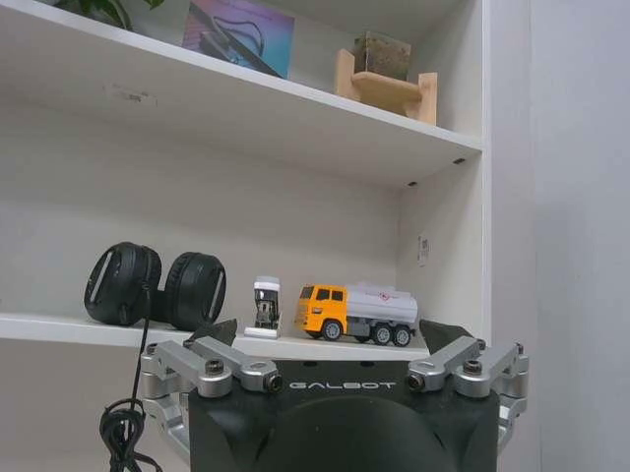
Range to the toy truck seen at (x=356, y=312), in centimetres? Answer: 60.8 centimetres.
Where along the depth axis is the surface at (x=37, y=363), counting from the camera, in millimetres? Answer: 561 millimetres.
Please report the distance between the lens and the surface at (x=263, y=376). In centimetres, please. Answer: 12.1 centimetres.
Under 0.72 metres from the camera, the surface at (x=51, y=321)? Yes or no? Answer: Yes.
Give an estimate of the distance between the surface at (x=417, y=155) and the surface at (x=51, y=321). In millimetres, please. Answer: 572 millimetres.
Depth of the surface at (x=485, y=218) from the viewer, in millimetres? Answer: 602 millimetres.
